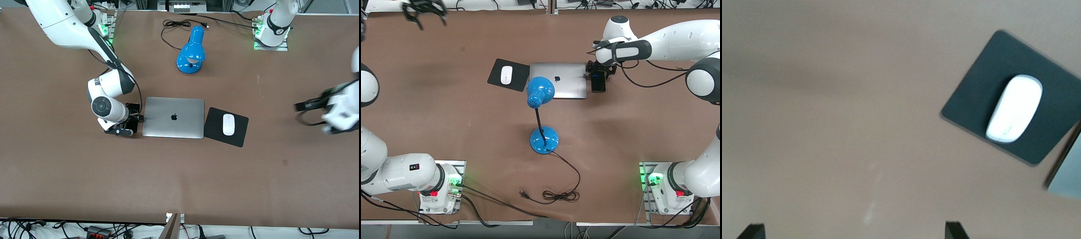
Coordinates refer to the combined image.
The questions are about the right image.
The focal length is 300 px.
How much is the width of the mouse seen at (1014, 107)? 60 mm
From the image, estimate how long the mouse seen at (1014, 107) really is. 113 mm
